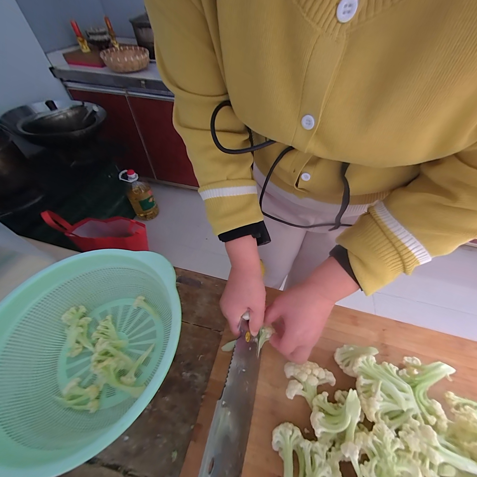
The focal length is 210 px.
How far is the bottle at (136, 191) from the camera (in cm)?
137.8
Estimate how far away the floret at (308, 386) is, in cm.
32.6
